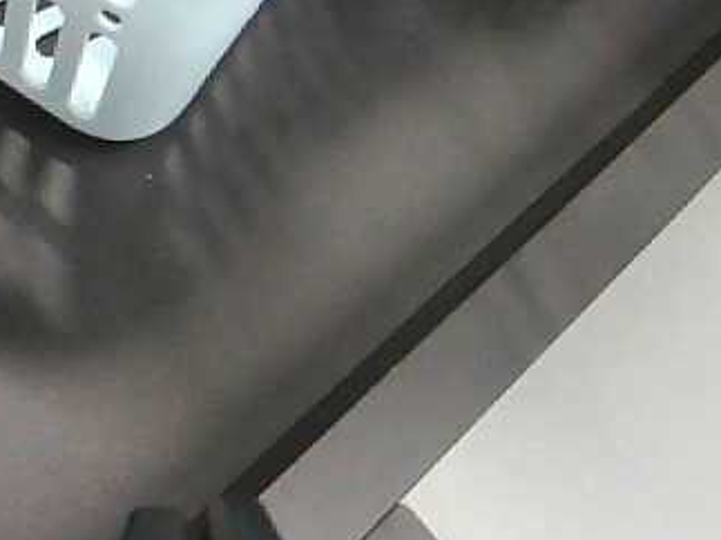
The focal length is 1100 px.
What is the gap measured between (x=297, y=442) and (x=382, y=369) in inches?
1.19

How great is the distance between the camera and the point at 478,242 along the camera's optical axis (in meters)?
0.386

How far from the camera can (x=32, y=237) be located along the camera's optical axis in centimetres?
32.5

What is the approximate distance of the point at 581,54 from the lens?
0.441 metres

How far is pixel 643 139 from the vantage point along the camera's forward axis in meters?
0.350

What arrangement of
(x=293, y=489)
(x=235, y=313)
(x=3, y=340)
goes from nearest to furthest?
(x=293, y=489), (x=3, y=340), (x=235, y=313)

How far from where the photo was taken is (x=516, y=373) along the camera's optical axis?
30.8 centimetres

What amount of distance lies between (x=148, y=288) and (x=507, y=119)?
15.4 cm

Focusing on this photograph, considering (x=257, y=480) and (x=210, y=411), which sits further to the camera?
(x=210, y=411)

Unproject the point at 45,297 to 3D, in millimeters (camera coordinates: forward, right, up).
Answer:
(318, -93, -8)

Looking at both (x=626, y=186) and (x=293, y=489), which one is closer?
(x=293, y=489)

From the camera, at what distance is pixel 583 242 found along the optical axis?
330mm

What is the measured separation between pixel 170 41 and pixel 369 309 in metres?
0.115

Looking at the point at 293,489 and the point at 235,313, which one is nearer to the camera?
the point at 293,489

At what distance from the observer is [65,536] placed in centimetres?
29.1

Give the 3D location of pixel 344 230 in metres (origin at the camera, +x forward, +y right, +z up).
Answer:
(0.368, -0.005, 0.013)

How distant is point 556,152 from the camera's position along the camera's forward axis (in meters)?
0.415

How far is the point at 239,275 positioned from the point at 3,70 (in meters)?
0.095

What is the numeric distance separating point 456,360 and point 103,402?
0.100 m

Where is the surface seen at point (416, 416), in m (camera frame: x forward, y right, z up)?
(0.288, 0.014, -0.038)

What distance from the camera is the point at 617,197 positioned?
33.9 cm

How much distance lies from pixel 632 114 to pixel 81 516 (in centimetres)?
25.6

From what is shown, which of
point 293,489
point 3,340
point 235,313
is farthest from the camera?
point 235,313
